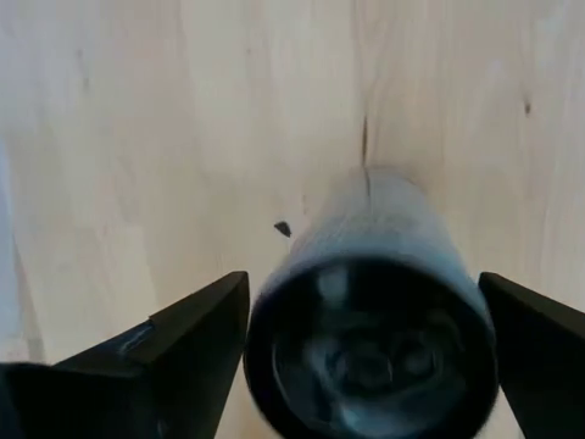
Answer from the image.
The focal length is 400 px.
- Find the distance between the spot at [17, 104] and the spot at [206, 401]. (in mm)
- 255 millimeters
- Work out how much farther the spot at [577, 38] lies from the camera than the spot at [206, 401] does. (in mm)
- 115 millimeters
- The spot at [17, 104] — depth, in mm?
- 253 millimeters
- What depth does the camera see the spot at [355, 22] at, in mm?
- 211 millimeters
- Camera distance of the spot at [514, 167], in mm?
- 214 millimeters
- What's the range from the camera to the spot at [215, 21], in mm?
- 223 millimeters
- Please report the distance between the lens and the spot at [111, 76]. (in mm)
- 240 millimeters
